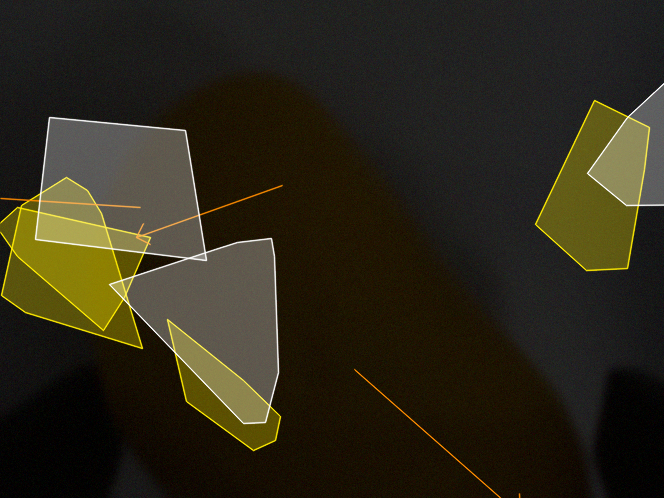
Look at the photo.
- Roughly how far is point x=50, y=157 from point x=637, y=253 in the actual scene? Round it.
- Just about 12 cm.
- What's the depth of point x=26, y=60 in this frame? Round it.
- 11 cm, roughly.
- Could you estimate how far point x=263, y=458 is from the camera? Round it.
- Close to 9 cm.
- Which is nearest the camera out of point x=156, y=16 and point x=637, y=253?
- Should be point x=156, y=16.
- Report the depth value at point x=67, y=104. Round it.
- Point x=67, y=104 sits about 11 cm away.
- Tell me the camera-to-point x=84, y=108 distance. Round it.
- The camera is 11 cm from point x=84, y=108.
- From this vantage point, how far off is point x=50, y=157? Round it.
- Roughly 11 cm from the viewpoint.
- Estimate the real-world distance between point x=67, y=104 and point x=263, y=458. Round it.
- Looks like 7 cm.
